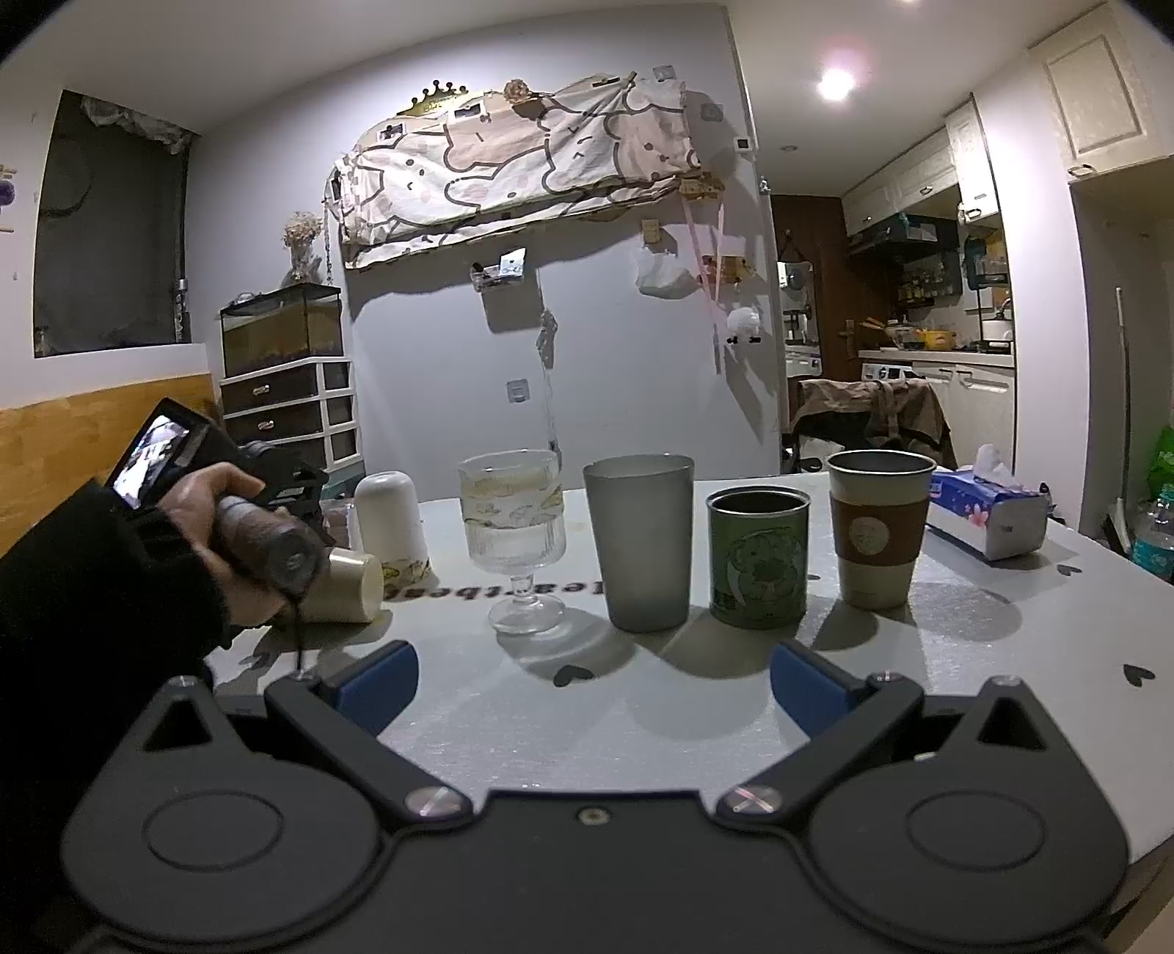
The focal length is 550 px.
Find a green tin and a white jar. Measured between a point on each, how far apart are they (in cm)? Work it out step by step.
Green tin: at (760, 554), depth ~ 34.0 cm
White jar: at (389, 525), depth ~ 47.7 cm
Offset in the image plane ~ 29.6 cm
Depth offset = 47.7 - 34.0 = 13.7 cm
Straight-line distance = sqrt(offset in the image plane**2 + depth offset**2) = sqrt(29.6**2 + 13.7**2) = 32.6 cm
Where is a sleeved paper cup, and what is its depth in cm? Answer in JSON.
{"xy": [877, 525], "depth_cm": 33.0}
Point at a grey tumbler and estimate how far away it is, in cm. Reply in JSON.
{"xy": [643, 539], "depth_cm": 35.1}
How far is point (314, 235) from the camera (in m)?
1.188
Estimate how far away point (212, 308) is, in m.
1.312
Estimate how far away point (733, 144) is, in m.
1.120
